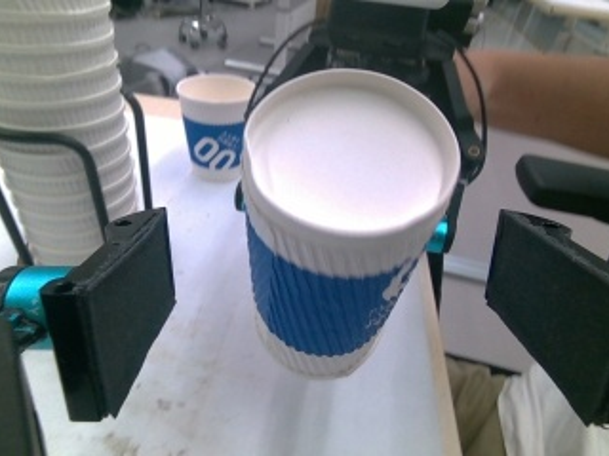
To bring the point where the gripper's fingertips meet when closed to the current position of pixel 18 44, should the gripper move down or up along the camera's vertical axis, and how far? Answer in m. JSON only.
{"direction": "up", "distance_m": 0.096}

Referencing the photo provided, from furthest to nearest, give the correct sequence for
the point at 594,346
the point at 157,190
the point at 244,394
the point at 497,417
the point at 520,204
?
the point at 520,204 → the point at 157,190 → the point at 497,417 → the point at 244,394 → the point at 594,346

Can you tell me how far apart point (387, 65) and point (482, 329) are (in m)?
1.024

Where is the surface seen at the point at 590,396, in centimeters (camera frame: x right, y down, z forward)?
(4.9, 2.9, 7.2)

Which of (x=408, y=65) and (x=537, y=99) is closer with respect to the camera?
(x=408, y=65)

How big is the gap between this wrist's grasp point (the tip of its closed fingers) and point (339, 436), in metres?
0.169

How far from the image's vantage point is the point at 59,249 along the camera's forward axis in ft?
0.879

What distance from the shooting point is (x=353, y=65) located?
0.198m

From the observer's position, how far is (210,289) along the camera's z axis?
31.4 centimetres

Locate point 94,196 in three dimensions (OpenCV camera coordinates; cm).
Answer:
(-12.6, -1.9, 24.1)

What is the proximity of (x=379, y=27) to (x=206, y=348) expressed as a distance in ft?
0.707

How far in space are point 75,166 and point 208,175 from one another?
19.8cm

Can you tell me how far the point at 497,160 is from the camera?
6.423 ft

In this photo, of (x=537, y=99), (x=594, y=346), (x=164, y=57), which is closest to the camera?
(x=594, y=346)

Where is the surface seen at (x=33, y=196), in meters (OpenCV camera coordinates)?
(-0.165, -0.019, 0.243)

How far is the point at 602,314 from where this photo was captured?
0.230 ft

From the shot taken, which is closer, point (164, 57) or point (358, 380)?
point (358, 380)

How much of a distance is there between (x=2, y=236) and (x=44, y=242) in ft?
0.343

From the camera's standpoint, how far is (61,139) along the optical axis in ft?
0.717

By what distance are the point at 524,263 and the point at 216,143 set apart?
0.353 meters

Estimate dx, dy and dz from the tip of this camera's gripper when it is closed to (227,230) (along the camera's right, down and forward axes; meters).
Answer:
(-0.078, -0.003, 0.262)

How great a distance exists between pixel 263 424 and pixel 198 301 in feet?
0.346

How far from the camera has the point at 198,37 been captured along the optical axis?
3109mm

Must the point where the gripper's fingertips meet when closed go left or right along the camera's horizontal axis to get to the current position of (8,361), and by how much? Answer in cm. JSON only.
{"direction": "left", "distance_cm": 4.7}

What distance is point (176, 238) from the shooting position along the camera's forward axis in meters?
0.358

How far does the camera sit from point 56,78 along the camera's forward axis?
0.208 m
